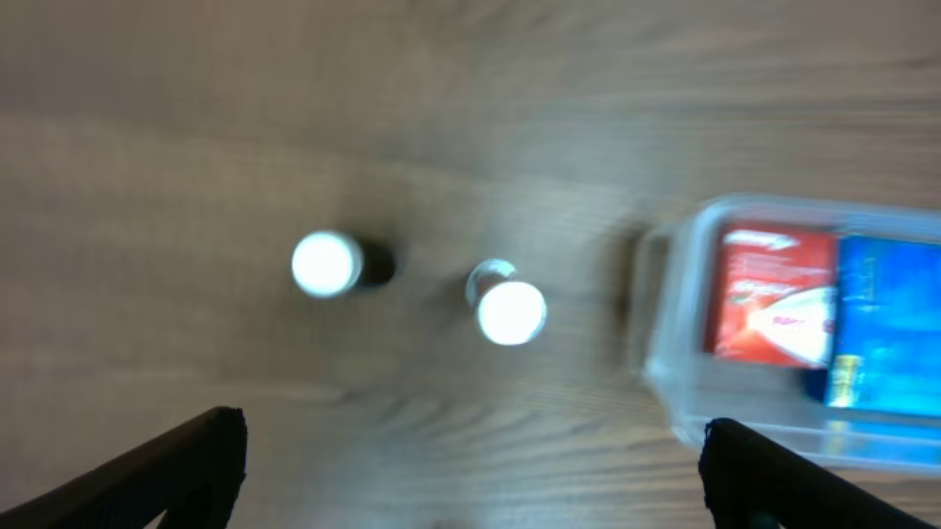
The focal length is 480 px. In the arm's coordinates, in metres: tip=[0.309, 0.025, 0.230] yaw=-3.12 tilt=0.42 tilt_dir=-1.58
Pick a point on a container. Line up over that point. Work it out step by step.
Container: pixel (707, 388)
Spot straight below the gripper: (466, 299)
Offset right in the picture ≈ 0.174 m
Offset up in the picture ≈ -0.063 m
Picture right, in the arm's axes = (cos(yaw), sin(yaw)) = (cos(-3.12), sin(-3.12)) = (-1.000, -0.022)
Picture up, in the arm's axes = (-sin(yaw), cos(yaw)) = (0.022, -1.000)
Move = offset right × picture right + offset up × picture up = 0.174 × (-1.000, -0.022) + (-0.063) × (0.022, -1.000) = (-0.175, 0.059) m
New position = tip + move = (0.309, 0.025) + (-0.175, 0.059) = (0.134, 0.084) m
Distance to move = √((-0.175)² + 0.059²) = 0.185 m
Already lined up (within 0.02 m)? 0.185 ≥ 0.02, so no
